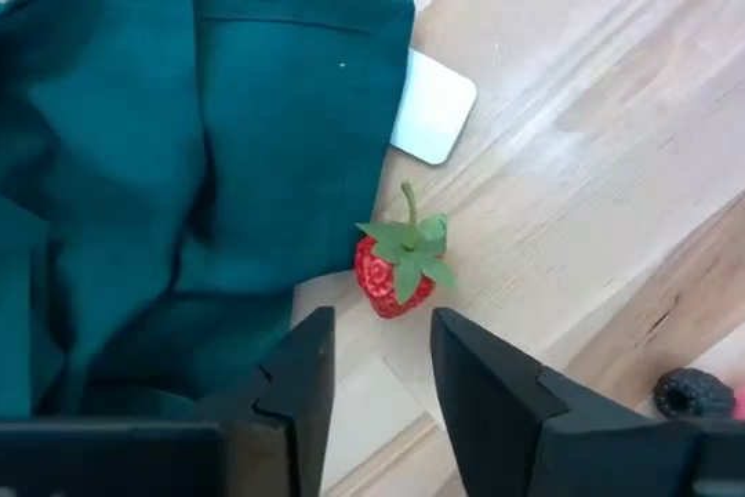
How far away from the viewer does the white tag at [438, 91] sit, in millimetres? 173 millimetres.
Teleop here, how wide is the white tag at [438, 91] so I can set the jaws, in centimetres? 2.5 centimetres.
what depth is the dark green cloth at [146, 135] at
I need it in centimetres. 16.2 centimetres.
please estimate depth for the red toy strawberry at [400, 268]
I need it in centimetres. 15.1 centimetres.
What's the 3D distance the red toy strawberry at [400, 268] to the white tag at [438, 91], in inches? 2.9 inches.
